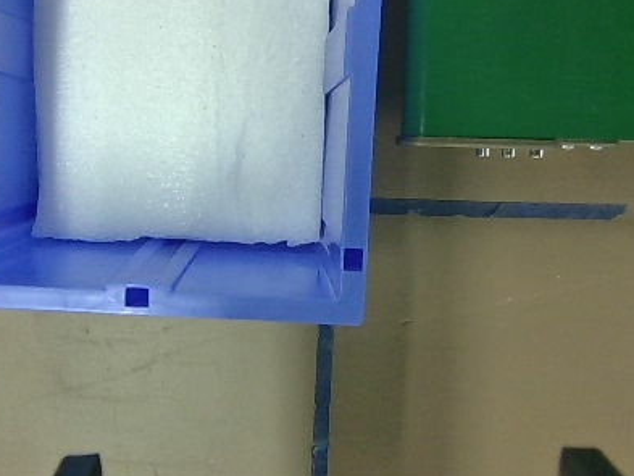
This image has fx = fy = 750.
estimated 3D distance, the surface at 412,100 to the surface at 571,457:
0.272 meters
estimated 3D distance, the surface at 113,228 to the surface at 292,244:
0.104 meters
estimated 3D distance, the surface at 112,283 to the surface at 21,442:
0.206 meters
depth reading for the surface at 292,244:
0.436 meters
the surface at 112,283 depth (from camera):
0.333 meters
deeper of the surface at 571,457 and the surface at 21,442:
the surface at 21,442
